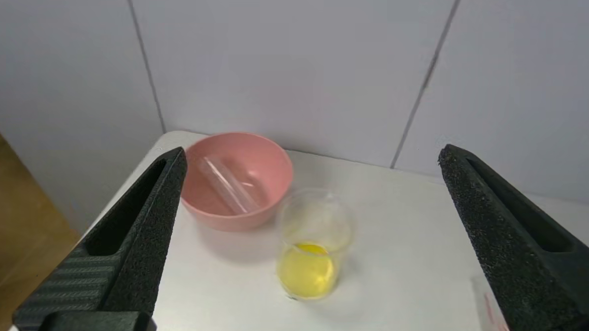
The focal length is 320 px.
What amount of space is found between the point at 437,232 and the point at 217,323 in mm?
317

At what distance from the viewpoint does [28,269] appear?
114.9 cm

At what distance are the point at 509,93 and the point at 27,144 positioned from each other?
0.912 meters

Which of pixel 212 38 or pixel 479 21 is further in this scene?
pixel 212 38

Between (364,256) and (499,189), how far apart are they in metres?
0.348

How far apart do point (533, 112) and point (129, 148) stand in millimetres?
672

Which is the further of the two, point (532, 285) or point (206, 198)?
point (206, 198)

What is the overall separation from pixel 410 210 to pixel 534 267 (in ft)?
1.397

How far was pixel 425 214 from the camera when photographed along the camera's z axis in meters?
0.476

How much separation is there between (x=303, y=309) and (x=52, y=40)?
53.5 cm

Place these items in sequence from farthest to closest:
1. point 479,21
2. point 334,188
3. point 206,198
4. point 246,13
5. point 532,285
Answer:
point 334,188, point 206,198, point 246,13, point 479,21, point 532,285

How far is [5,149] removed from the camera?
62.20 inches

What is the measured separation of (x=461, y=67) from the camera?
0.397m

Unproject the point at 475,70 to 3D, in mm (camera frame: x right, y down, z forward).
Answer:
(223, -117, 396)

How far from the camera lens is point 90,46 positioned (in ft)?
1.555

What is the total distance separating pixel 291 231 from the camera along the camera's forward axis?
439 mm

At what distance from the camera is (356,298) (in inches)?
15.03

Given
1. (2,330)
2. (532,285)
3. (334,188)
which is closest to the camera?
(532,285)

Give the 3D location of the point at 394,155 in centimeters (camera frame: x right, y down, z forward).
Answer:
(16.0, -1.5, 51.7)

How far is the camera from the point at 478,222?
9.6 centimetres

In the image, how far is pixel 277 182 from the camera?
438 mm

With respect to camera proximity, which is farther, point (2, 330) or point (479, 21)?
point (2, 330)

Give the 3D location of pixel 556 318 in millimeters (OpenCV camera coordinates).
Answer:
(54, 32, 66)
